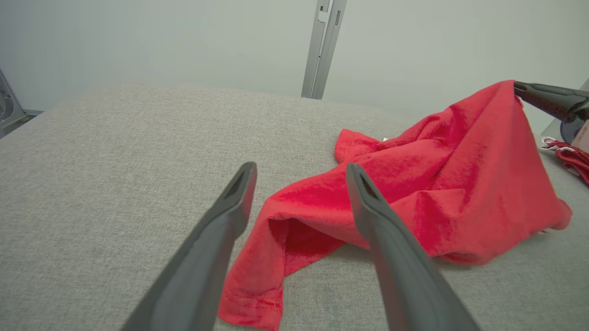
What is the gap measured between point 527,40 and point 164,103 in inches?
39.74

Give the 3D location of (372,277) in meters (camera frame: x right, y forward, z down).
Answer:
(0.060, 0.172, 0.093)

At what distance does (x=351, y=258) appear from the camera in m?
0.180

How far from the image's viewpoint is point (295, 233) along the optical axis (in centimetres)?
18.0

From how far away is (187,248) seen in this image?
6.2 cm

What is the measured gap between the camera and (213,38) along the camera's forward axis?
2.067 feet

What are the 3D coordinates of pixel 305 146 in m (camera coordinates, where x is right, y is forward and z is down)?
(0.014, 0.282, -0.014)

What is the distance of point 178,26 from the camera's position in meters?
0.608

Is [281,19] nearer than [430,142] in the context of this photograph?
No

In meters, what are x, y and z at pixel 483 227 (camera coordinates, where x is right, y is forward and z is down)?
(0.155, 0.178, 0.057)

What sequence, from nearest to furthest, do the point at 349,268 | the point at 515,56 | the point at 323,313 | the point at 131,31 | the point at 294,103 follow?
1. the point at 323,313
2. the point at 349,268
3. the point at 294,103
4. the point at 131,31
5. the point at 515,56

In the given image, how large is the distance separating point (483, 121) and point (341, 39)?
0.517 m

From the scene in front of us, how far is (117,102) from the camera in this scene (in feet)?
1.031

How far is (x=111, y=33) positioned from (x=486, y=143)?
872mm

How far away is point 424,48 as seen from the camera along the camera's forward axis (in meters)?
0.664

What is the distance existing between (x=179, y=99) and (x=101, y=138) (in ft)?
0.410

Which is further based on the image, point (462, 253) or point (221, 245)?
point (462, 253)

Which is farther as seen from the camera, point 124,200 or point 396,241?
point 124,200

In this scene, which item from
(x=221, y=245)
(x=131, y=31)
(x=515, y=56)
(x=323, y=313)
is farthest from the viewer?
(x=515, y=56)

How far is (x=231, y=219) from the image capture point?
74 mm

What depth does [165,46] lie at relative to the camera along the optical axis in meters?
0.636

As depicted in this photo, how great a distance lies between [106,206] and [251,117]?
0.194 metres
